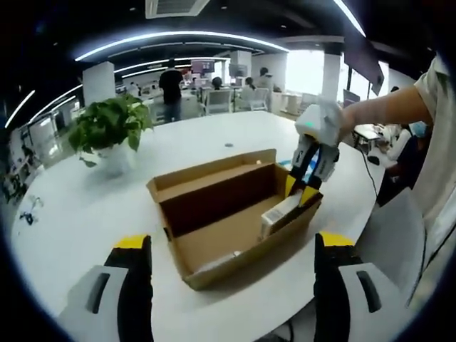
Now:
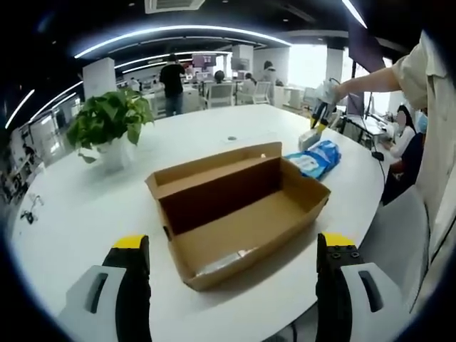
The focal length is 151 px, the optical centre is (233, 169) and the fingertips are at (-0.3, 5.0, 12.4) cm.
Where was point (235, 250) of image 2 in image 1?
[232, 251]
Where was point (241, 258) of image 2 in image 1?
[237, 255]
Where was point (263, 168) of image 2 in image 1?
[258, 174]
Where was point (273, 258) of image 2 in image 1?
[268, 258]
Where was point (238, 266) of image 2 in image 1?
[234, 264]
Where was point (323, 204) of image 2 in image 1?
[316, 208]
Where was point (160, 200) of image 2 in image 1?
[161, 203]
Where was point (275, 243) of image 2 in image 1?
[268, 243]
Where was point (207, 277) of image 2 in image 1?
[205, 273]
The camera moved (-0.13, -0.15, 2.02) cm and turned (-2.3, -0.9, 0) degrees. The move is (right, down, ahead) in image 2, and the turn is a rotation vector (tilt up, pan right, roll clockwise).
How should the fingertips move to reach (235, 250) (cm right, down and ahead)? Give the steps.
In image 1: (232, 251)
Lens distortion: too large to triangulate
Estimated depth ≈ 24.8 cm
Right of the camera ≈ 0.3 cm
Down from the camera ≈ 14.8 cm
From the fingertips = (right, down, depth) − fingertips = (0.3, 14.8, 24.8) − (-0.3, 5.0, 12.4) = (0.6, 9.8, 12.4) cm
Between the fingers? no
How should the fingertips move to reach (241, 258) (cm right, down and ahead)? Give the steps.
In image 1: (237, 255)
Lens distortion: large, but it mostly cancels out here
With the camera's turn undone = (237, 255) rotated by (2.3, 0.9, 0) degrees = (239, 247)
Disparity in y = 247 − 258 = -11 px
Pixels from centre = 247 − 169 = 78 px
Depth = (focal length × move down − pixels from centre × move ahead) ÷ disparity = (151 × (-0.15) − 78 × 2.02) ÷ (-11) = (-22.65 − 157.56) ÷ (-11) = -180.21 ÷ (-11) = 16.4 cm
Right of the camera ≈ 0.9 cm
Down from the camera ≈ 10.9 cm
From the fingertips = (right, down, depth) − fingertips = (0.9, 10.9, 16.4) − (-0.3, 5.0, 12.4) = (1.2, 5.9, 4.0) cm
Between the fingers? no
